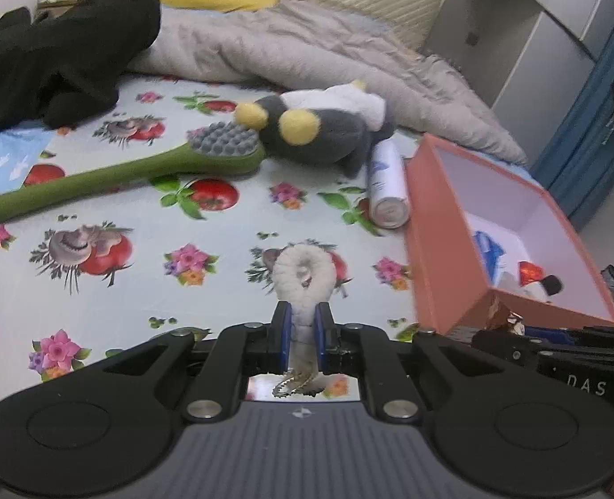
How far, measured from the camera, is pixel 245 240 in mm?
388

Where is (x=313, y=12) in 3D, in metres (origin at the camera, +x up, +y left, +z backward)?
(0.853, -0.028, -0.983)

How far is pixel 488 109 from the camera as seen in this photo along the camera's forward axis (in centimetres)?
110.8

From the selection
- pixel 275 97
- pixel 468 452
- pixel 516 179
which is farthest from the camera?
pixel 516 179

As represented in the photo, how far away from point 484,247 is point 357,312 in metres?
0.187

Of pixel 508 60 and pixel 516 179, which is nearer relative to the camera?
pixel 516 179

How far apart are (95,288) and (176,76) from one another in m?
0.561

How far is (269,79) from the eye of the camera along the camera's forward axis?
0.679 m

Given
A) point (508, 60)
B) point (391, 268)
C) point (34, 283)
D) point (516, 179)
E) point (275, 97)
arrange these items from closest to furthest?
point (34, 283), point (391, 268), point (275, 97), point (516, 179), point (508, 60)

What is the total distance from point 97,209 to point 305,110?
0.984 feet

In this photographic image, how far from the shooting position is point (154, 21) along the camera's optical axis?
0.504 meters

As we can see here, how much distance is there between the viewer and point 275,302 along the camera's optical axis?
34.2 centimetres

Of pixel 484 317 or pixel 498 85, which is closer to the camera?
pixel 484 317

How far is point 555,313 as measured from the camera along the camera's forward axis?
285 mm

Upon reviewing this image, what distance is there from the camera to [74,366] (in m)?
0.221

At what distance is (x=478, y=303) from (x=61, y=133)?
616mm

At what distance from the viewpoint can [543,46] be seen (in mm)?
1353

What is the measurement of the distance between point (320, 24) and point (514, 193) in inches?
33.19

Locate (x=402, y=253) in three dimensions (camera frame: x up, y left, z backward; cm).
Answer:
(-0.6, -13.6, -46.0)

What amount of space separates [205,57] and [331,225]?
49.2 cm

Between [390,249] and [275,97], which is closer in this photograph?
[390,249]

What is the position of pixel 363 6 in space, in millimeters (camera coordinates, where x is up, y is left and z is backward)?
(1420, -340, -1554)

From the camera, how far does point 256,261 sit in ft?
1.218
